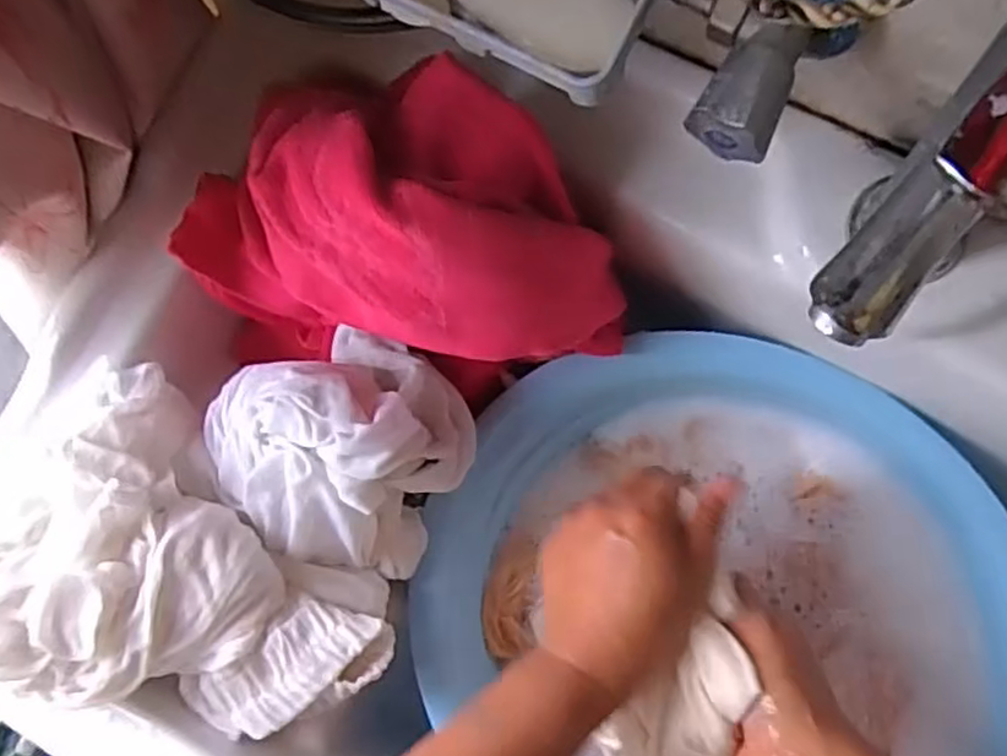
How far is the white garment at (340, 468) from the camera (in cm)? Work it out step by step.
Edge pixels: (232, 375), (448, 492)
Physical span ≈ 13.9 cm
Apparent span = √((448 - 232)² + (492 - 375)²) = 246 px
Focal length ≈ 790 px
Distance = focal length · physical span / apparent span = 790 · 13.9 / 246 = 44.6 cm
